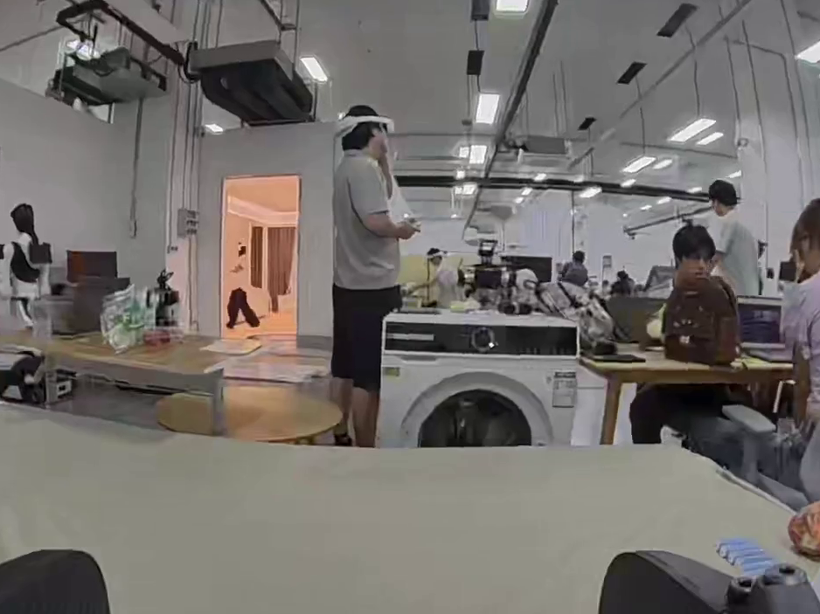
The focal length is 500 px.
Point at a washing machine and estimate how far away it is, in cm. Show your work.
Location: (471, 376)
Endpoints: (382, 379), (579, 379)
Size in pixels = 579 − 382 = 197 px
True size ≈ 58.5 cm
Distance from the camera = focal length × true size / size in pixels = 500 × 58.5 / 197 = 148.5 cm
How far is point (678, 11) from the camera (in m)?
5.417
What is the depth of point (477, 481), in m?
0.936
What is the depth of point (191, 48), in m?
5.314
